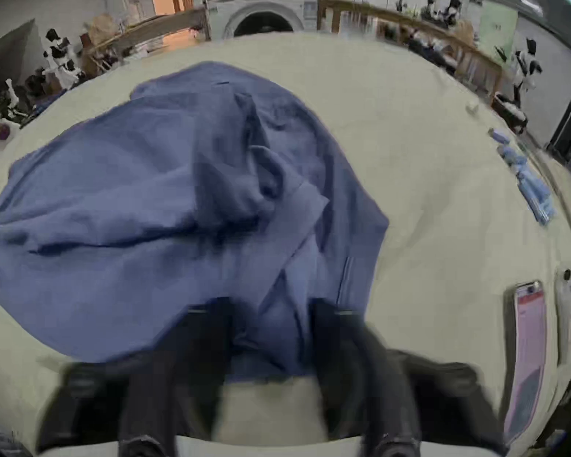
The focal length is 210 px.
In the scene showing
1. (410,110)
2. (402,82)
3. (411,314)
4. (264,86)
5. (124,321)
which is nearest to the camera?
(124,321)

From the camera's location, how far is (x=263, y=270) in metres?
0.093

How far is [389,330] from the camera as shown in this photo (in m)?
0.103

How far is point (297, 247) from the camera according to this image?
99mm

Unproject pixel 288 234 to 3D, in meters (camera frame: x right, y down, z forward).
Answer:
(0.002, 0.003, 0.101)

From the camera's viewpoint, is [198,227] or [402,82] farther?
[402,82]

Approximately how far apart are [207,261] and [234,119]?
0.102m

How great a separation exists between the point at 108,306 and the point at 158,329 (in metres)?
0.035

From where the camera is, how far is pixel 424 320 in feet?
0.344

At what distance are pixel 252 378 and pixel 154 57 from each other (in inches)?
35.29

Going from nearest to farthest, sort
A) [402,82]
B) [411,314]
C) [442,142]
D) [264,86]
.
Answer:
[411,314] → [264,86] → [442,142] → [402,82]

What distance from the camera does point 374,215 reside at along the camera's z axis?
0.378 feet

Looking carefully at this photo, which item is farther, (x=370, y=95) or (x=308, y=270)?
(x=370, y=95)

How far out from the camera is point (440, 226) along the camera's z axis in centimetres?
13.7

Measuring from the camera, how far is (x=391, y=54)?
0.405 m

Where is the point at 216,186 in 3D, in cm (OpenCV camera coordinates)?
(-3.7, -2.2, 10.5)

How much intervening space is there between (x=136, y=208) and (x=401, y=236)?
0.171 meters

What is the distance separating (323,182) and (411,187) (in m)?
0.089

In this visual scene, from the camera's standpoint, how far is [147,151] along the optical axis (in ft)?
0.407

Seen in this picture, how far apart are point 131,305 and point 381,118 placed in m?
0.282

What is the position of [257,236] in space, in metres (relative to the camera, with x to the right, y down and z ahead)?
(-0.014, 0.004, 0.102)

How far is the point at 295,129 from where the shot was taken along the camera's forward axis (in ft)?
0.475

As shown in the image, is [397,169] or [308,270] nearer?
[308,270]
